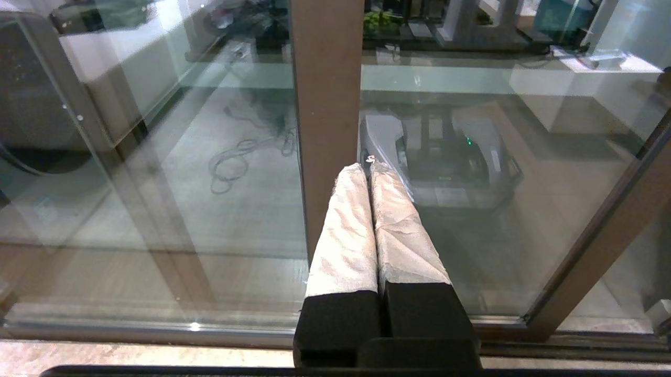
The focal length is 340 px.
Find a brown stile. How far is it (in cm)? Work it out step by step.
Location: (327, 120)
Opposite edges: (298, 131), (357, 131)
Size in the image = 357 - 298 = 59 px
Real size ≈ 8.3 cm
Distance from the camera = focal length × real size / size in the image = 340 × 8.3 / 59 = 47.8 cm
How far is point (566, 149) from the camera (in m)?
0.56
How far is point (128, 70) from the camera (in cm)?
47.0
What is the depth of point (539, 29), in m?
0.43
